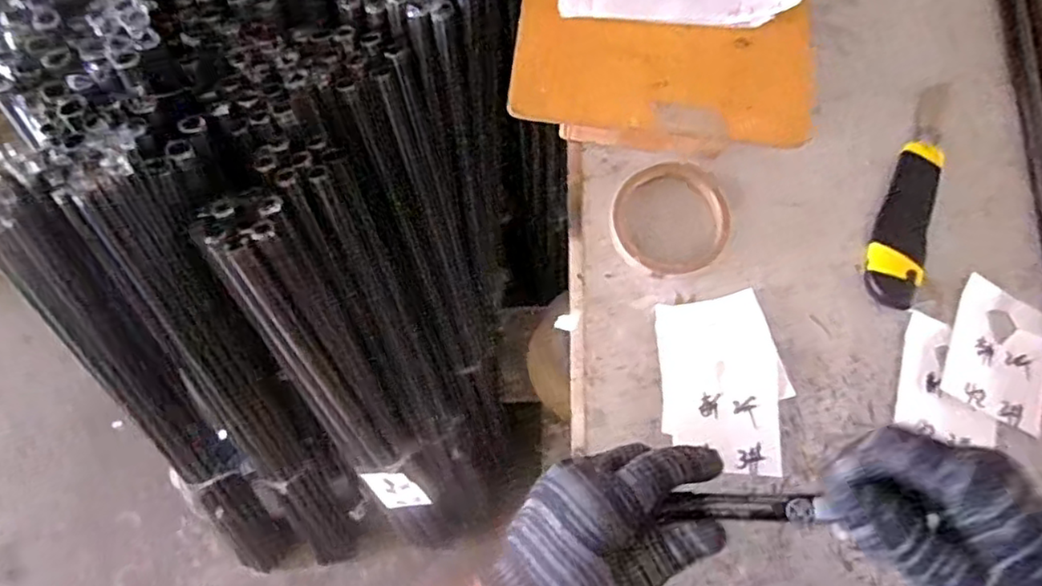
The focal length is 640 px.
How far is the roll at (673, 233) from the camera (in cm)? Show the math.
Endpoints: (609, 219), (731, 219)
True size ≈ 9.6 cm
Size in the image = 731 − 609 = 122 px
Depth = focal length × true size / size in the image = 640 × 9.6 / 122 = 50.4 cm
